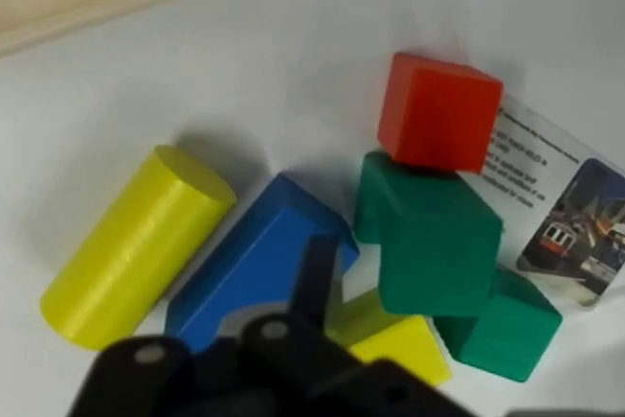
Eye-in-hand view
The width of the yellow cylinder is 2.7 centimetres.
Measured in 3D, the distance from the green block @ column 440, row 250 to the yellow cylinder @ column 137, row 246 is 8.7 centimetres.
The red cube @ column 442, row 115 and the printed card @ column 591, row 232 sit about 9.2 centimetres from each other.
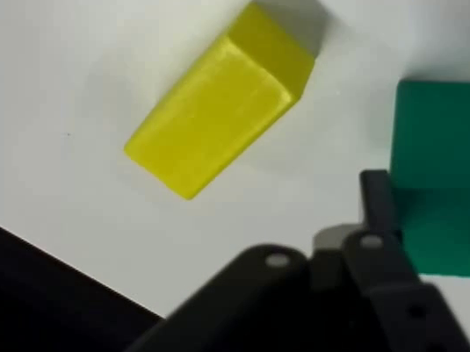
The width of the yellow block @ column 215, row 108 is 2.9 centimetres.
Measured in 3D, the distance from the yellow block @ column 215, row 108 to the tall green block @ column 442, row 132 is 6.9 centimetres.
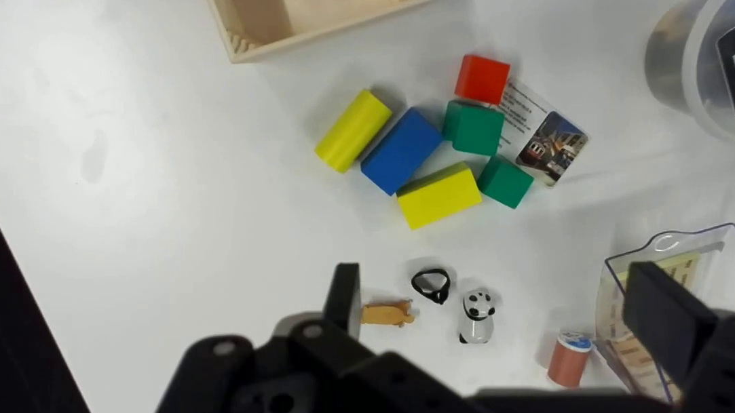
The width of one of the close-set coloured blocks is 3.4 centimetres.
